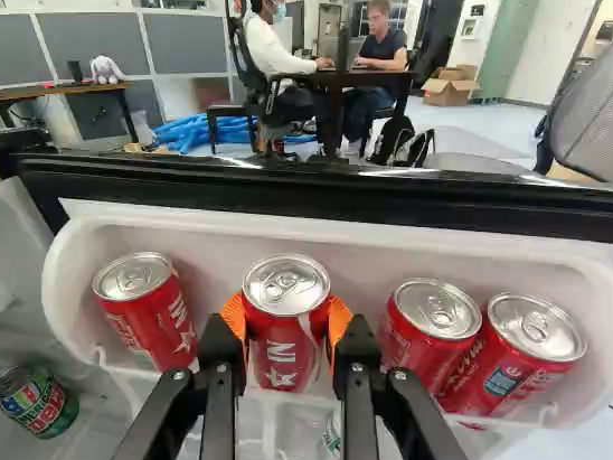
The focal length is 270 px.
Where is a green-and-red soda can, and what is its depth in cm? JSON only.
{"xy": [35, 402], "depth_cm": 34.7}
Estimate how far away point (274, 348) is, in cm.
17.7
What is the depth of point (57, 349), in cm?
34.8
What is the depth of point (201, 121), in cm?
305.1
